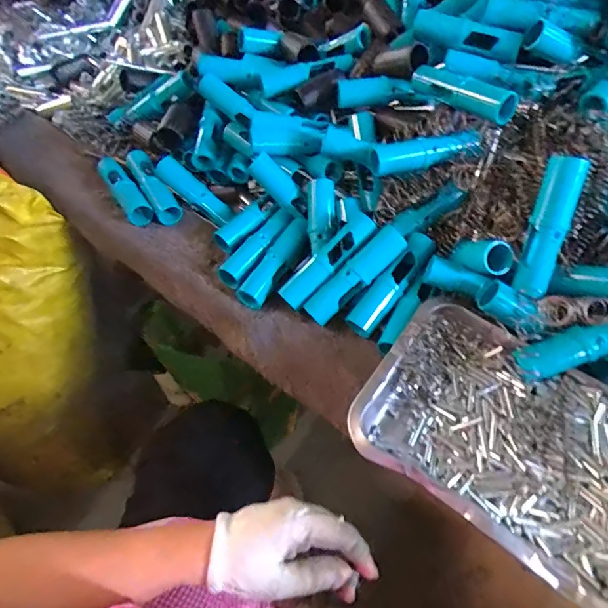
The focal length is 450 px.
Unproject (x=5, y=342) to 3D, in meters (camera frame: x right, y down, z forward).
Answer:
(-0.446, 0.058, 0.678)

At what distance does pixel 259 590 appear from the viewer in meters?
0.317

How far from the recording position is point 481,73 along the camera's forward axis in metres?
0.516

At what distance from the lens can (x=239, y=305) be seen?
48.0cm

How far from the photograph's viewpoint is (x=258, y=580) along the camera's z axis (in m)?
0.318

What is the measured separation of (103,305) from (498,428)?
0.631m

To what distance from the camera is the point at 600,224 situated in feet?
1.346

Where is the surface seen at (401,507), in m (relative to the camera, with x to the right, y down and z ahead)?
(0.220, 0.461, 1.005)

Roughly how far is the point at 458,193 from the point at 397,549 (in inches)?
33.17

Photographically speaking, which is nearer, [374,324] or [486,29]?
[374,324]

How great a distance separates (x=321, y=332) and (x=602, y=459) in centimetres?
26.4

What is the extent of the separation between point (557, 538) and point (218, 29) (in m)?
0.805

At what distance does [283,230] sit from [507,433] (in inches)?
12.16

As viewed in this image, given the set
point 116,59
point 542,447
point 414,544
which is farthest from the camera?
point 414,544

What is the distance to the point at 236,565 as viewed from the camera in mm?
325

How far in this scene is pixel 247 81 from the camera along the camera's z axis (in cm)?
60.4

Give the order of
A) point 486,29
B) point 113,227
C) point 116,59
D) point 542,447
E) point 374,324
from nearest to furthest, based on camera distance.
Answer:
point 542,447, point 374,324, point 486,29, point 113,227, point 116,59

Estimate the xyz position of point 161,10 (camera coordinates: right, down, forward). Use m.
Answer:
(-0.251, -0.519, 0.813)

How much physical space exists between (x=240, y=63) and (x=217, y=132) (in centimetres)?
10.4

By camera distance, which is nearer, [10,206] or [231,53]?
[10,206]

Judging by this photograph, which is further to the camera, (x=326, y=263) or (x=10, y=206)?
(x=10, y=206)

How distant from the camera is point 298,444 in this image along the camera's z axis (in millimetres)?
1000

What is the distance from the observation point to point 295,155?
21.12 inches
